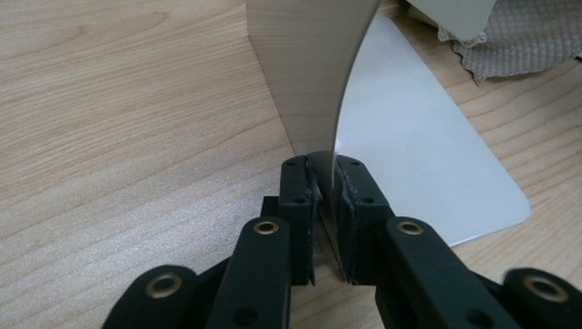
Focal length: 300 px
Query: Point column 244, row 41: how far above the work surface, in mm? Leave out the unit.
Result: 0
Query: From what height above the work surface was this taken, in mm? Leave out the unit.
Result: 104
